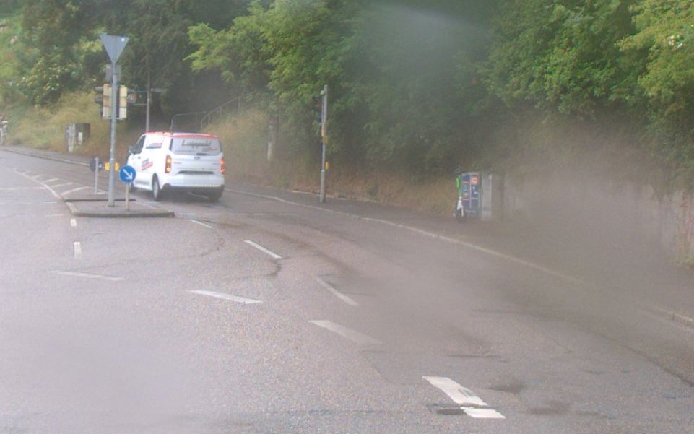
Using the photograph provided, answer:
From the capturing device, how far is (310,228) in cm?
2600

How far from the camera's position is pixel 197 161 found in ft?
110

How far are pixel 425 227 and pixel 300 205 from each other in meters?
9.21

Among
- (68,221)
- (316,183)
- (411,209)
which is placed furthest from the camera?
(316,183)

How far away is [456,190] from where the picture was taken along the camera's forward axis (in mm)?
30444

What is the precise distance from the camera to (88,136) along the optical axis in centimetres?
5849

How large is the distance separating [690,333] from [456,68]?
14752 millimetres

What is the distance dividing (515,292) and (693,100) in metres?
5.15

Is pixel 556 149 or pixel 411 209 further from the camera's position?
pixel 411 209

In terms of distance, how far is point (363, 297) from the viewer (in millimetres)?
14189

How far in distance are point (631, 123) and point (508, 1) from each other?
191 inches

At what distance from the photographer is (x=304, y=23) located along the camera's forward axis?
119 ft

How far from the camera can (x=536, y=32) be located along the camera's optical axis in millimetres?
21225

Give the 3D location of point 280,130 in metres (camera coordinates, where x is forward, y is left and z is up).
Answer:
(45.63, 2.60, 3.23)

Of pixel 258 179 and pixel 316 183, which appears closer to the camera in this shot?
pixel 316 183

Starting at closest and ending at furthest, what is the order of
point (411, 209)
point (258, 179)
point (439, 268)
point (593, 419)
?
point (593, 419)
point (439, 268)
point (411, 209)
point (258, 179)

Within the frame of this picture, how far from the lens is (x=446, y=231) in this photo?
24.2 meters

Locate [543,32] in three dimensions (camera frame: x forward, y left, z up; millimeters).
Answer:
(21372, -3601, 3215)

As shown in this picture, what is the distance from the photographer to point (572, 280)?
1666cm

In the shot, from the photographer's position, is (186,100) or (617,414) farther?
(186,100)

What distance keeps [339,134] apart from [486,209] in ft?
31.9

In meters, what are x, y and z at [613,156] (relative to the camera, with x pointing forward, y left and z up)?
(21.69, -4.94, 1.07)

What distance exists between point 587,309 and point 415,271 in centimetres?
411
